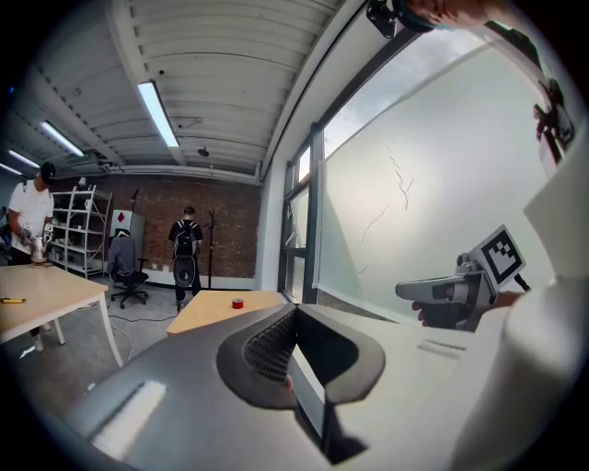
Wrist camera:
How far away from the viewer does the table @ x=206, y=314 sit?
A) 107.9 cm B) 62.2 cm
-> B) 62.2 cm
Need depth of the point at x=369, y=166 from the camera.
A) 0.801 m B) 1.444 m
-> A) 0.801 m
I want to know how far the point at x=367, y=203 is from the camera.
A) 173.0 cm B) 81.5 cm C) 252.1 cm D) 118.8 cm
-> B) 81.5 cm
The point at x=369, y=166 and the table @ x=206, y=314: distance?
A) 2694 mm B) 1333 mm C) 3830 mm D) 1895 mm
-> B) 1333 mm
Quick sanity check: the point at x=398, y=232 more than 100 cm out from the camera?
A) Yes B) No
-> B) No
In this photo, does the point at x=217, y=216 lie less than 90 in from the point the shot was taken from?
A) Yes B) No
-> B) No
